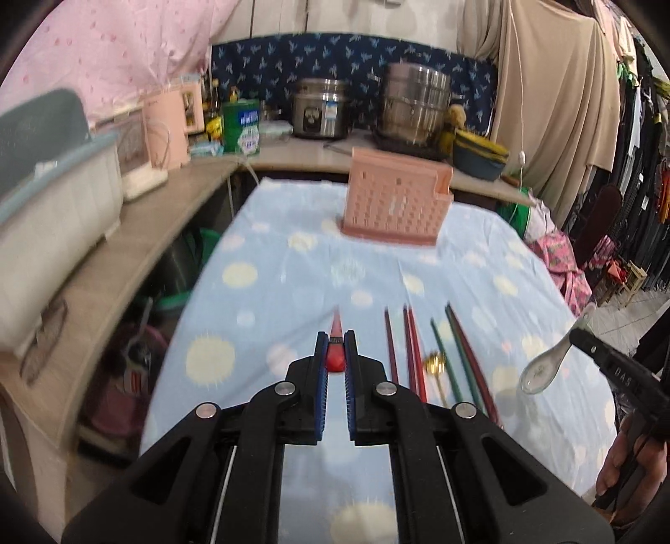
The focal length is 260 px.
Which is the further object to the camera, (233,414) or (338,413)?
(338,413)

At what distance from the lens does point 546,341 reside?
0.303m

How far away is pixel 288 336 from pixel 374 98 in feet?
3.956

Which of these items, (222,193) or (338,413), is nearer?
(338,413)

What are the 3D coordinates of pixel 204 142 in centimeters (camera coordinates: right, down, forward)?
(-47.4, -46.4, 75.6)

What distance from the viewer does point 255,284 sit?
34.1 centimetres

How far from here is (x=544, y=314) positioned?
0.346 m

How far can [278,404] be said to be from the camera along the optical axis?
0.067 metres

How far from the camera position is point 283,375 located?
0.821 ft

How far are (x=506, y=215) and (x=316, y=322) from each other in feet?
3.353

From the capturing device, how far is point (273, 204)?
1.669 feet

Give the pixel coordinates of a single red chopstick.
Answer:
[336,335]

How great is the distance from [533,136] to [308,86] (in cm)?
114.4

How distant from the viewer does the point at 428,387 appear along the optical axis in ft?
0.829

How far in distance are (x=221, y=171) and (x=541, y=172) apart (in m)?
1.539

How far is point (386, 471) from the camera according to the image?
182 millimetres

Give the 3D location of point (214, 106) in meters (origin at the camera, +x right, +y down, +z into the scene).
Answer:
(-0.541, -0.733, 0.882)

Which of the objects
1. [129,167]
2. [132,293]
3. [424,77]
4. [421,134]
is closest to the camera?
[132,293]

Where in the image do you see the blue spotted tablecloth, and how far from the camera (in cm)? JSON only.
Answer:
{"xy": [272, 293], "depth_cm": 33.3}
